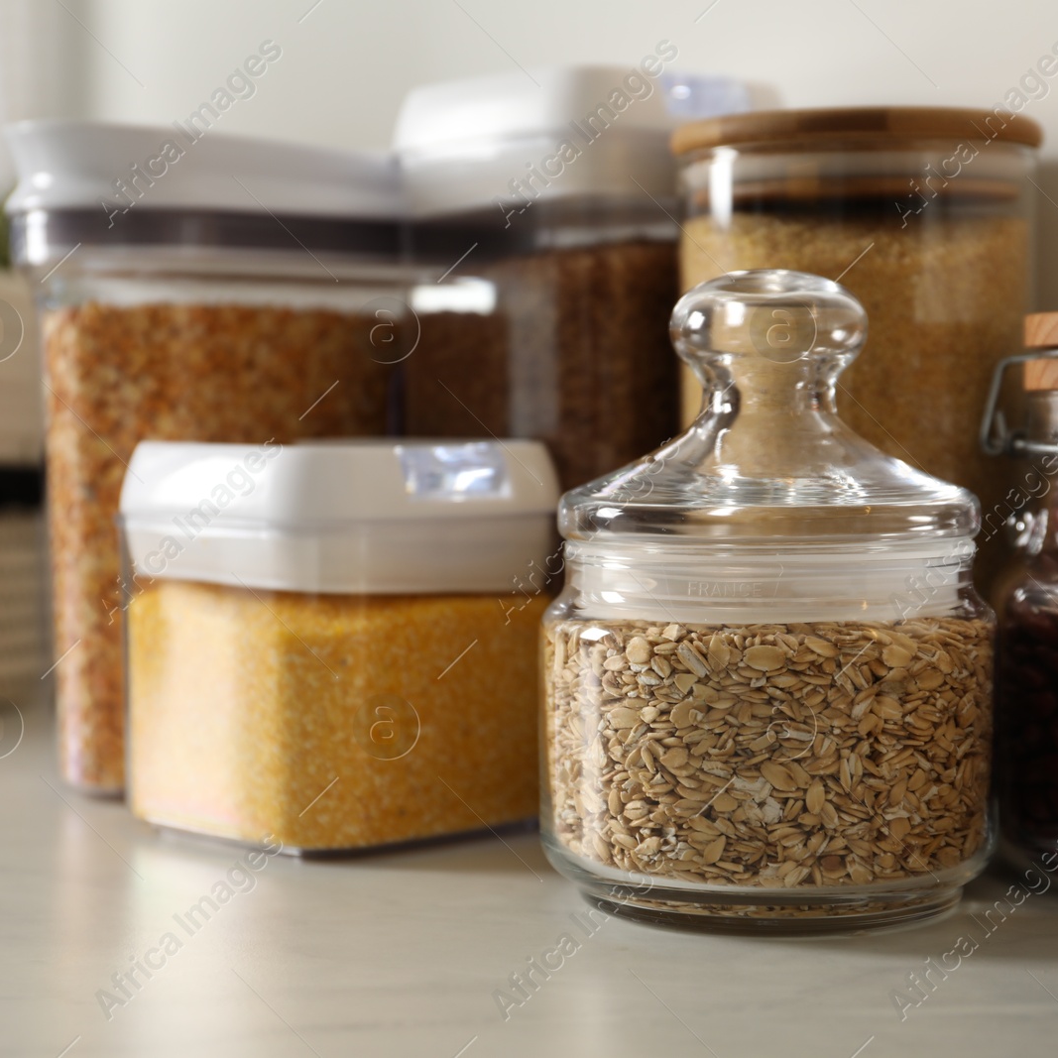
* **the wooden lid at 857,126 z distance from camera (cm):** 60.6
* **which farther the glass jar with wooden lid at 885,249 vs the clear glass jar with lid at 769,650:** glass jar with wooden lid
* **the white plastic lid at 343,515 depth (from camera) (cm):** 59.8
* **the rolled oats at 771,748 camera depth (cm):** 52.5
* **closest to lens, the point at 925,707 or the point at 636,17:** point at 925,707
